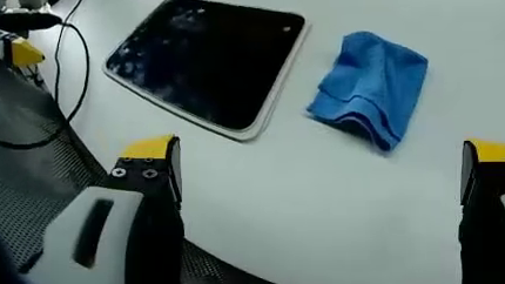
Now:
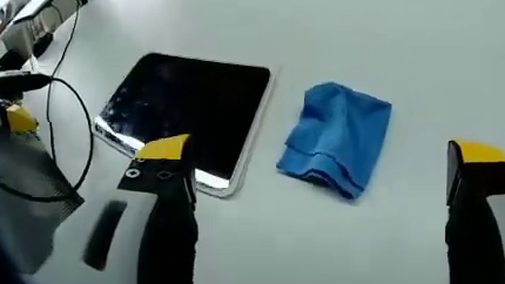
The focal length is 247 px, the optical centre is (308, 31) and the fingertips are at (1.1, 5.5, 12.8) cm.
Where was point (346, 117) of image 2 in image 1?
[384, 67]
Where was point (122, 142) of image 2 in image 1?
[135, 83]
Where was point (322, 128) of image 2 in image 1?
[358, 76]
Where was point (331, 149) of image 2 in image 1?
[372, 94]
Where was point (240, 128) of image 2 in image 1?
[268, 72]
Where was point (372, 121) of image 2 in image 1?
[408, 75]
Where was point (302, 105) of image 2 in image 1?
[338, 51]
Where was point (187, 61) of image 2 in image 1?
[214, 5]
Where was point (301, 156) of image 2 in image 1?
[334, 101]
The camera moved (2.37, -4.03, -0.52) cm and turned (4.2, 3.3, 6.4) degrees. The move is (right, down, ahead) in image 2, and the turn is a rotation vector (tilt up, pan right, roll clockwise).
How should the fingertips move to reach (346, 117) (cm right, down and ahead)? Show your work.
Same point in image 1: (384, 67)
Lens distortion: too large to triangulate
Depth ~ 21.3 cm
Right of the camera ~ 3.4 cm
Down from the camera ~ 7.8 cm
From the fingertips = (right, down, depth) - fingertips = (3.4, 7.8, 21.3) - (1.1, 5.5, 12.8) = (2.3, 2.3, 8.5) cm
Between the fingers? no
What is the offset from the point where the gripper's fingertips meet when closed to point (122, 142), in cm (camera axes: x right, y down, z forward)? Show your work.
Same point in image 1: (135, 83)
Lens distortion: too large to triangulate
Depth ~ 20.7 cm
Right of the camera ~ -21.9 cm
Down from the camera ~ 13.1 cm
From the fingertips = (right, down, depth) - fingertips = (-21.9, 13.1, 20.7) - (1.1, 5.5, 12.8) = (-23.0, 7.6, 7.9) cm
Between the fingers? no
